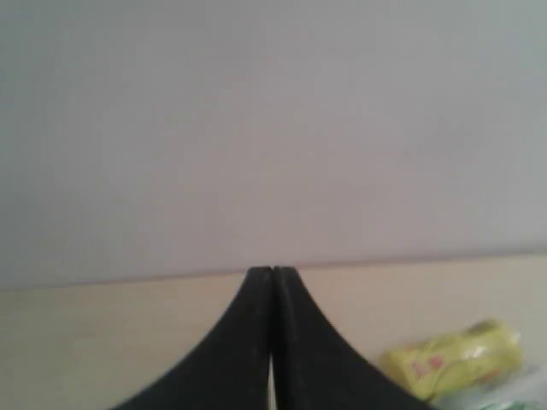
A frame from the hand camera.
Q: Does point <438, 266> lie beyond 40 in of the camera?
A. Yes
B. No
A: B. No
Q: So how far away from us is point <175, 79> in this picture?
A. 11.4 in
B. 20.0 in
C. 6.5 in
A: B. 20.0 in
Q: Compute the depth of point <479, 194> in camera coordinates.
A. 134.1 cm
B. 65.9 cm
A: B. 65.9 cm
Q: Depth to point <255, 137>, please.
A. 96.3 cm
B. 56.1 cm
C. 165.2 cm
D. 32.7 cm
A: B. 56.1 cm
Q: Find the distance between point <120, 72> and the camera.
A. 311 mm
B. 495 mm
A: B. 495 mm
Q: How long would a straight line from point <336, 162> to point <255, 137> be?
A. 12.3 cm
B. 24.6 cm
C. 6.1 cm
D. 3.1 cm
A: A. 12.3 cm
